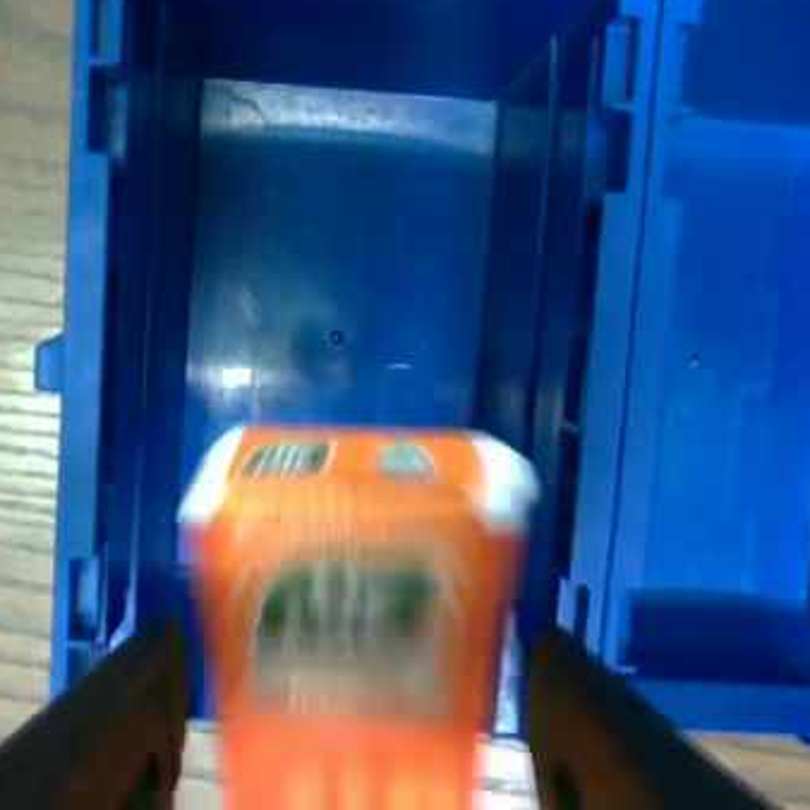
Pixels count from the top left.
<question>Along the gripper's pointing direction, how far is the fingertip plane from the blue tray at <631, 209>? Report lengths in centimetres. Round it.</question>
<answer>6</answer>
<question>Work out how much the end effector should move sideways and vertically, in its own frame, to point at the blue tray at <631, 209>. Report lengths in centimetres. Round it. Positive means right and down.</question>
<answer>[4, -4]</answer>
